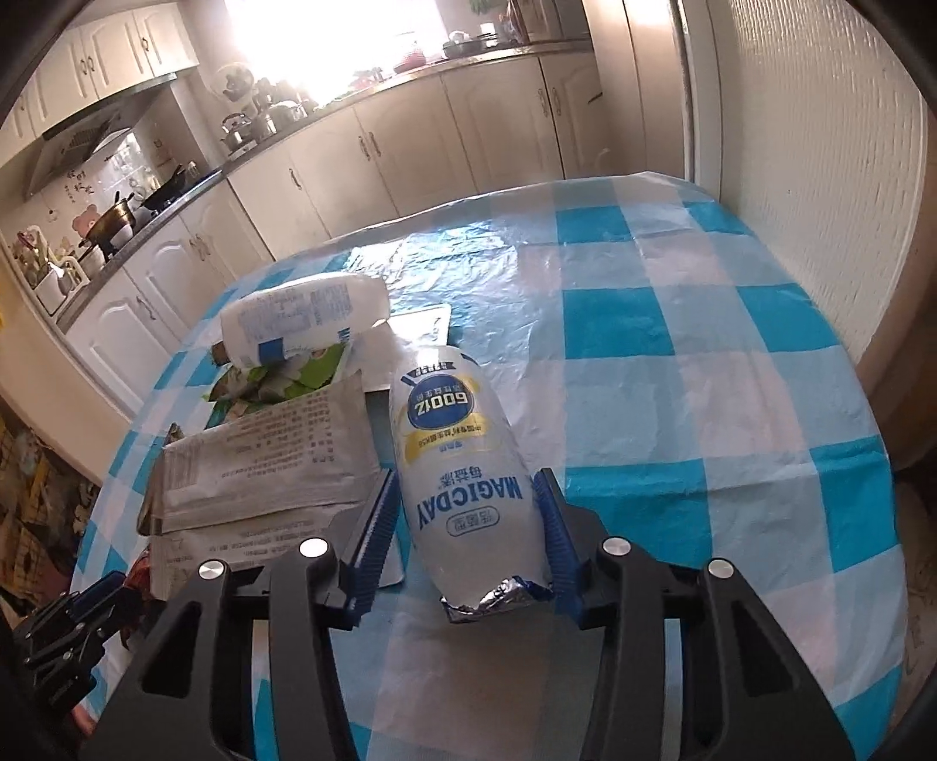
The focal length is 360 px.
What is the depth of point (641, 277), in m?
0.193
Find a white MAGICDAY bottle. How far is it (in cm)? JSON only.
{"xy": [463, 463], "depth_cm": 10.1}
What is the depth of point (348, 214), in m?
1.609
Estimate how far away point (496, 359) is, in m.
0.180
